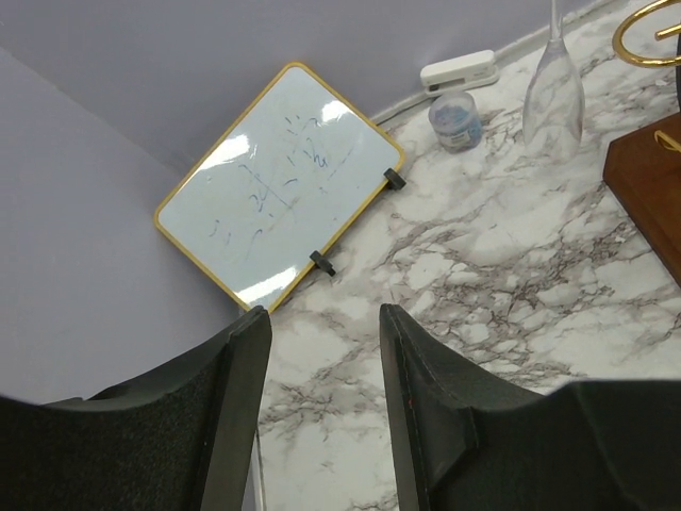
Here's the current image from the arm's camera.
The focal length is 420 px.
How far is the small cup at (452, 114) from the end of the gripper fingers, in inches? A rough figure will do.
About 18 in.
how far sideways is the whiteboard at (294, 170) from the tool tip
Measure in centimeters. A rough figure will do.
6 cm to the left.
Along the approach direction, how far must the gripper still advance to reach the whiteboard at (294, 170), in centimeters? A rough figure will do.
About 37 cm.
